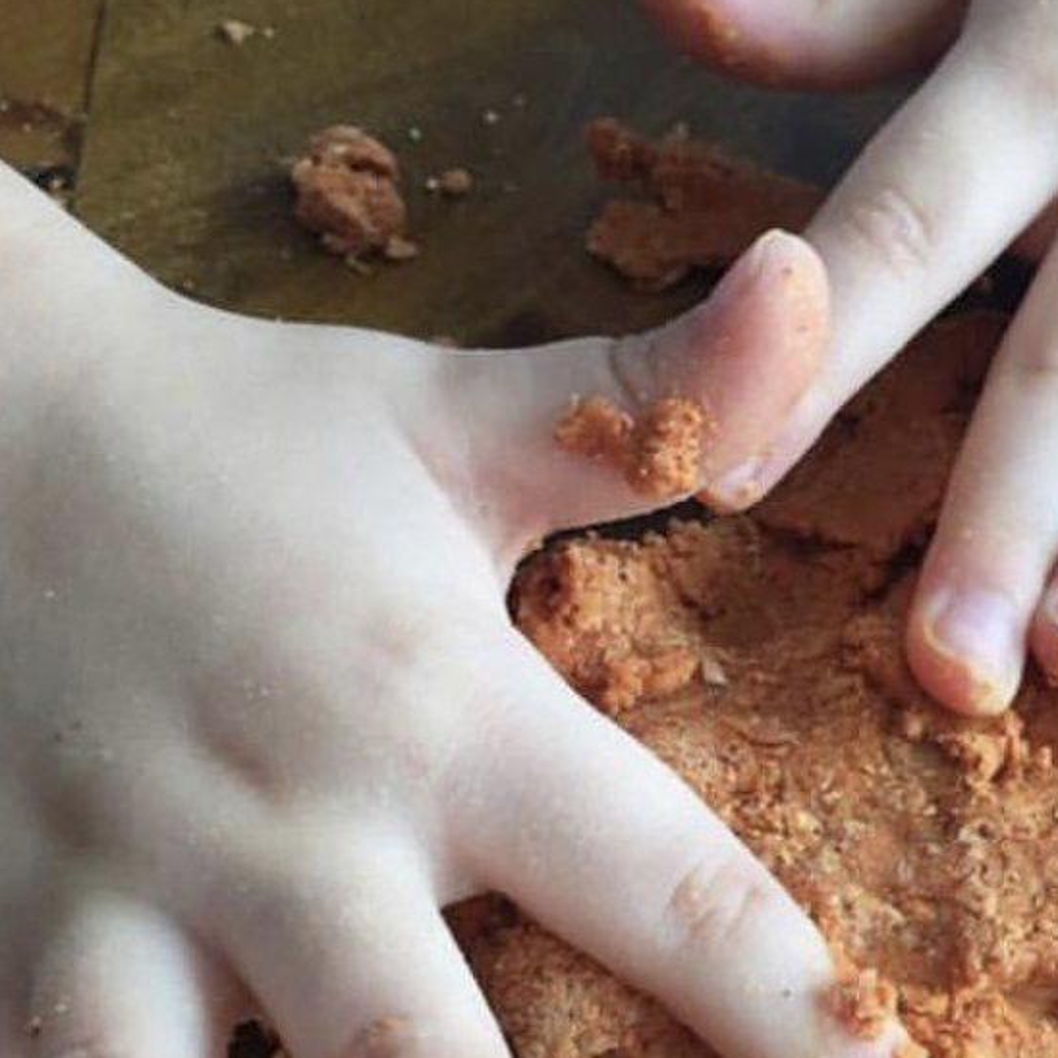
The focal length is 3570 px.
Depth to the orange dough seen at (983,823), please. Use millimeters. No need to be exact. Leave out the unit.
302
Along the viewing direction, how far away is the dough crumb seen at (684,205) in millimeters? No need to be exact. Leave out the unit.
347
